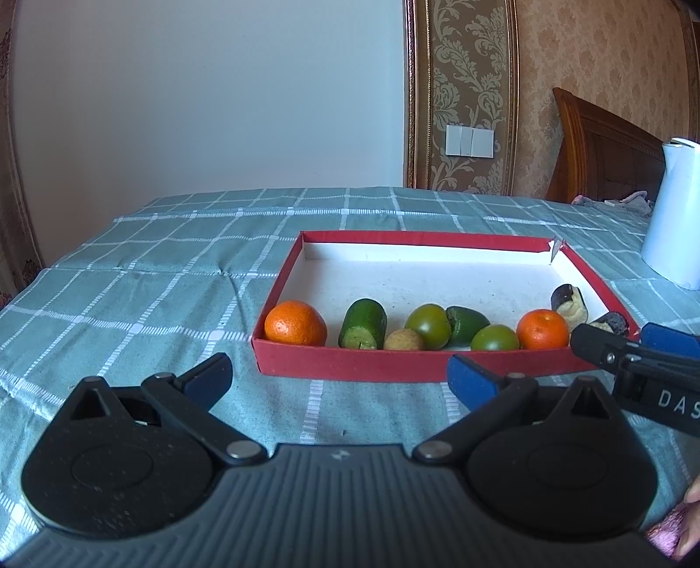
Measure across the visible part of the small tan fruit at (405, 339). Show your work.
True size: about 2.5 cm
Edges: (385, 339), (423, 339)
Size in the image = 423 - 385 = 38 px
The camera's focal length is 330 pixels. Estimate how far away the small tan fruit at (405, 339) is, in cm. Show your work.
Distance = focal length * true size / size in the image = 330 * 2.5 / 38 = 21.7 cm
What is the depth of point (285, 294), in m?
0.282
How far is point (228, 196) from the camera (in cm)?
64.6
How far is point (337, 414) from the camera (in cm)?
18.8
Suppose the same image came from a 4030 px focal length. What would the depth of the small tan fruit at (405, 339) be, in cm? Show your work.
Distance = focal length * true size / size in the image = 4030 * 2.5 / 38 = 265.1 cm
